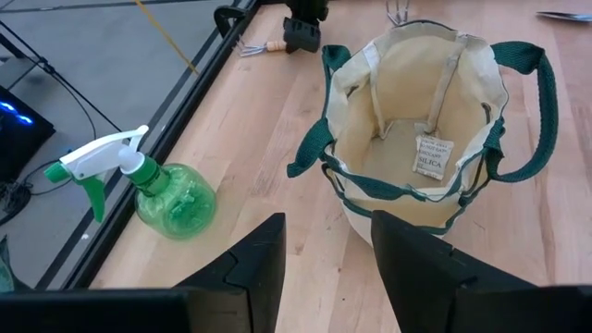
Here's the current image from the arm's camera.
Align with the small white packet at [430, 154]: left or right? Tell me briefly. My answer: right.
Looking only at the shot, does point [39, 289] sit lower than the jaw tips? Yes.
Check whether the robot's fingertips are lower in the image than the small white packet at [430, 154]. Yes.
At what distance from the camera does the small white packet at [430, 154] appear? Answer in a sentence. It's about 348 millimetres away.
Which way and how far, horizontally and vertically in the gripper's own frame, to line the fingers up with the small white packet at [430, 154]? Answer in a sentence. Shift 143 millimetres to the right and 48 millimetres down.
